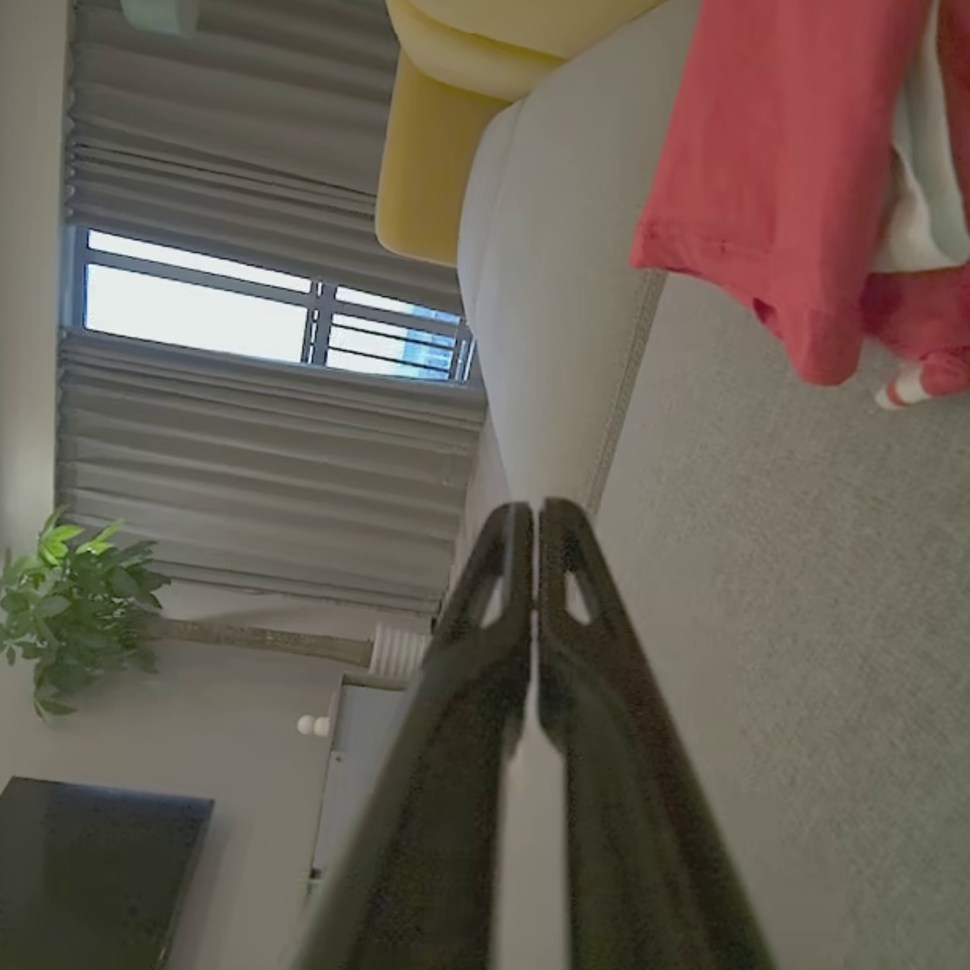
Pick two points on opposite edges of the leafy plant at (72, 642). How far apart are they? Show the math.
Physical size ≈ 71.2 cm
Endpoints: (63, 714), (87, 540)
Size in the image = √((87 - 63)² + (714 - 540)²) = 176 px
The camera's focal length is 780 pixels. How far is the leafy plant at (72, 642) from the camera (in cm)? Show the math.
Distance from the camera = focal length × physical size / size in the image = 780 × 71.2 / 176 = 315.5 cm
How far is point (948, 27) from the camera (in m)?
0.148
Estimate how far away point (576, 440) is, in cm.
64.9
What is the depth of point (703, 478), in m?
0.302
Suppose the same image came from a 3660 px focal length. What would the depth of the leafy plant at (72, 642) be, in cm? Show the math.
Distance from the camera = focal length × physical size / size in the image = 3660 × 71.2 / 176 = 1480.6 cm
